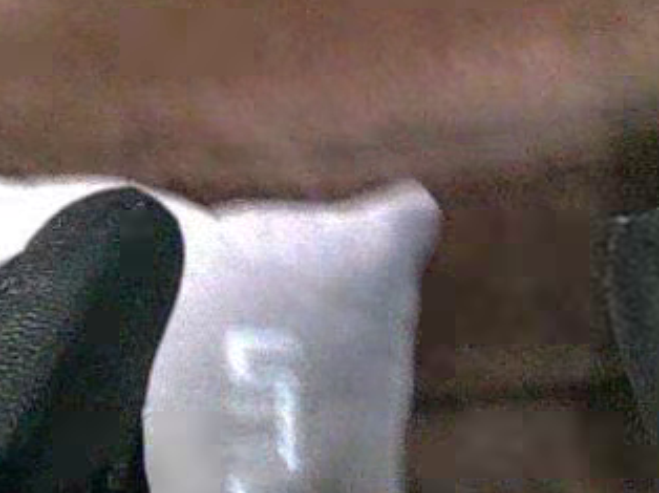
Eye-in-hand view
the spot at pixel (43, 19) camera distance: 47 cm.
the spot at pixel (223, 147) camera distance: 39 cm.
the spot at pixel (477, 152) camera distance: 36 cm.
the spot at pixel (225, 382) camera distance: 31 cm.
